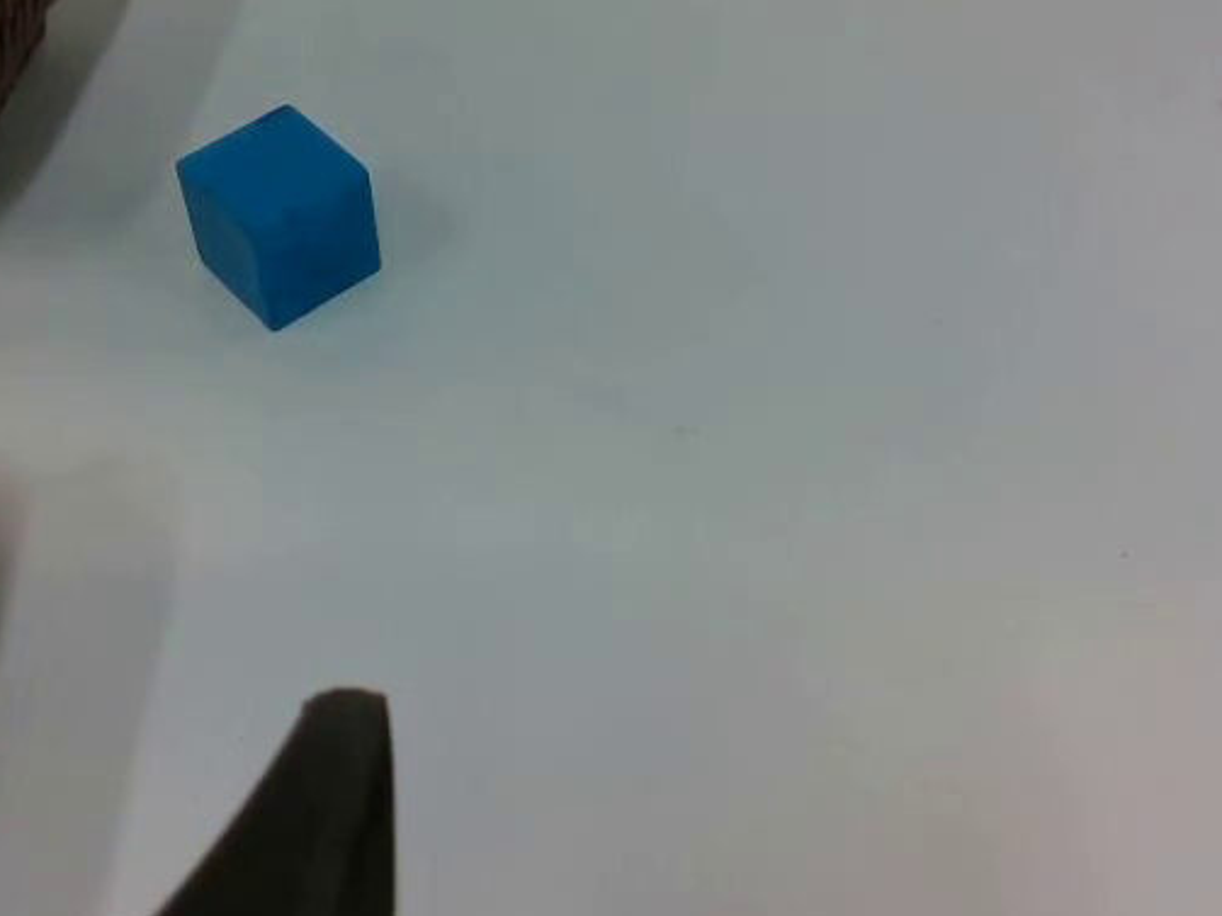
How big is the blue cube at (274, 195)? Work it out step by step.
True size ≈ 6.5 cm
Opposite edges: (241, 130), (327, 297)
Size in the image = √((327 - 241)² + (297 - 130)²) = 188 px
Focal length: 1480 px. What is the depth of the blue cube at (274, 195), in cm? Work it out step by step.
Depth = focal length × true size / size in the image = 1480 × 6.5 / 188 = 51.2 cm
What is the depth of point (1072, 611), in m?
0.43
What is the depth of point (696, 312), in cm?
52.2
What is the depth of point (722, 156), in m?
0.57
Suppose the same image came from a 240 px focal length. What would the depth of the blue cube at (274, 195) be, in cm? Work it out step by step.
Depth = focal length × true size / size in the image = 240 × 6.5 / 188 = 8.3 cm
